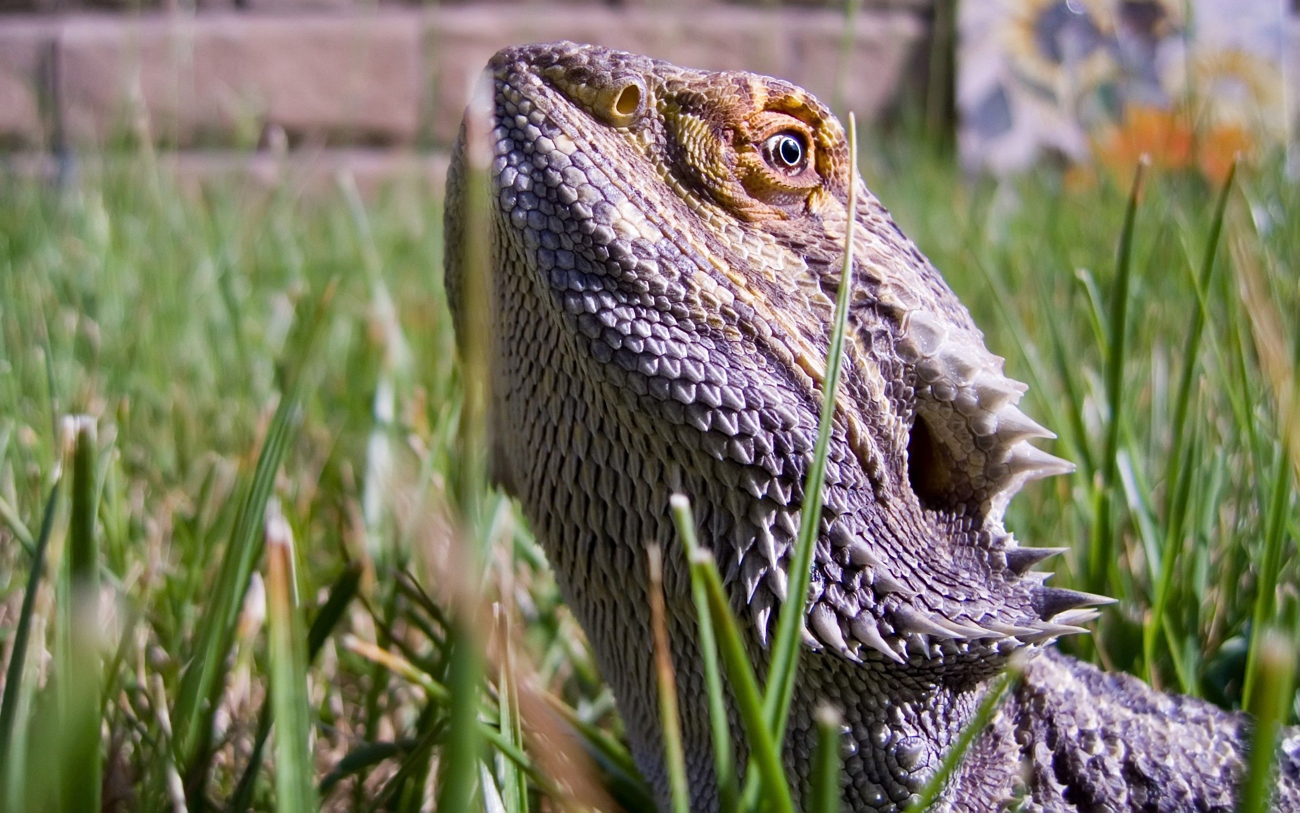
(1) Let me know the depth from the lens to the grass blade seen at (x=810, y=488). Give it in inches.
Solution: Measured from the camera, the grass blade seen at (x=810, y=488) is 4 in away.
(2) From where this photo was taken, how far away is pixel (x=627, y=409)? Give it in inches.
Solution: The range from the camera to pixel (x=627, y=409) is 4 in.
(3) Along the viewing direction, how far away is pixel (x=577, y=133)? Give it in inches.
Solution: Pixel (x=577, y=133) lies at roughly 4 in from the camera.
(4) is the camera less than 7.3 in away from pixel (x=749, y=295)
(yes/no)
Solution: yes
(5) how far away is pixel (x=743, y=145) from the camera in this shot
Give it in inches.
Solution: From where the picture was taken, pixel (x=743, y=145) is about 4 in away.
